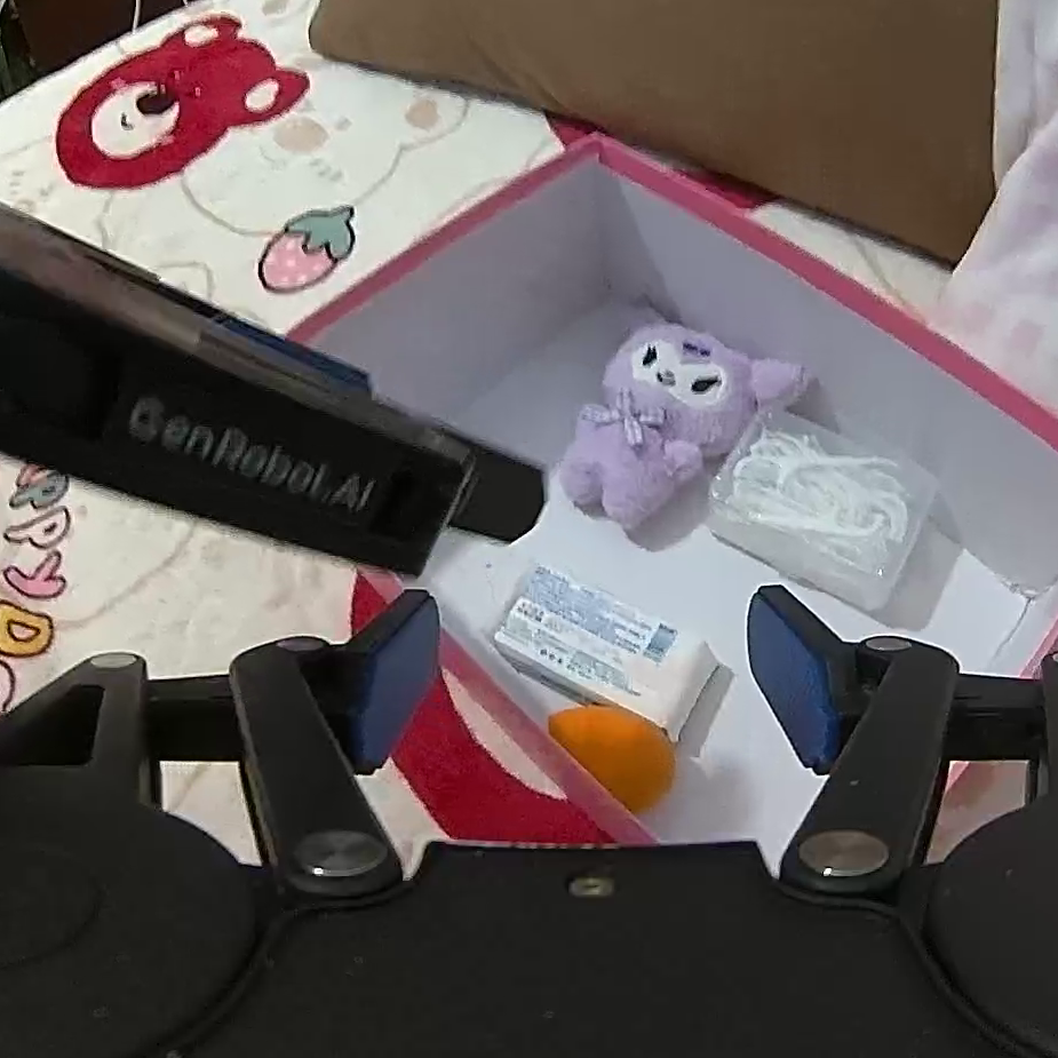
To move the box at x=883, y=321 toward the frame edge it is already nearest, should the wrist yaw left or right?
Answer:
left
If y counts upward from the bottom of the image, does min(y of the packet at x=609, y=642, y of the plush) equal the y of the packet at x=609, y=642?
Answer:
yes
